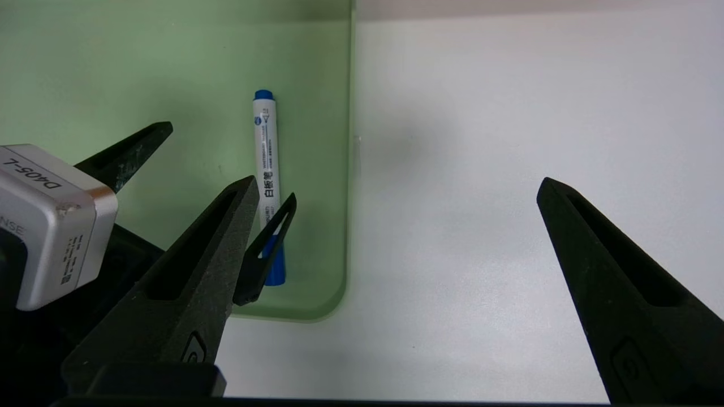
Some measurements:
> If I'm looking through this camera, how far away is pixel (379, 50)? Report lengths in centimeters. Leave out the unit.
27.2
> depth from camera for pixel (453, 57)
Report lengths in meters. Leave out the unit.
0.265
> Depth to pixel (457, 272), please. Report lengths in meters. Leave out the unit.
0.270
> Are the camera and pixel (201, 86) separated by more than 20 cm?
Yes.
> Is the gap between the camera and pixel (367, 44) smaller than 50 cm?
Yes.
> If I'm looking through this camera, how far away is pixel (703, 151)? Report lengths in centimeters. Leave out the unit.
24.4
